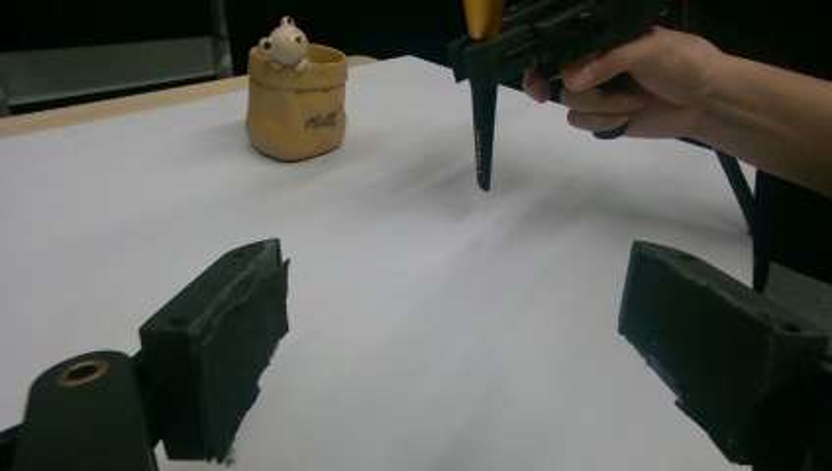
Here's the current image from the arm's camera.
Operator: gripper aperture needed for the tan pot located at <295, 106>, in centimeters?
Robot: 7.3 cm
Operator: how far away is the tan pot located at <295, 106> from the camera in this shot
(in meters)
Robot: 0.327 m
